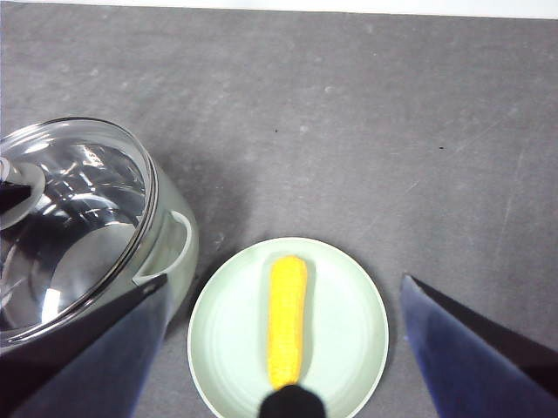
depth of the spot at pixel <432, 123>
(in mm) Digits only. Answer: 536
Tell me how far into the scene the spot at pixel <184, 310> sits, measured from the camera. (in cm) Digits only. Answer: 44
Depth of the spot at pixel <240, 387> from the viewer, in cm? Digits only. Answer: 39
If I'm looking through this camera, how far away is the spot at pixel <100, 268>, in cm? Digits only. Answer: 47
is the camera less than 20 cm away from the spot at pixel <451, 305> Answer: yes
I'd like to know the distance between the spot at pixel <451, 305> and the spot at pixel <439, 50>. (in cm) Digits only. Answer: 60
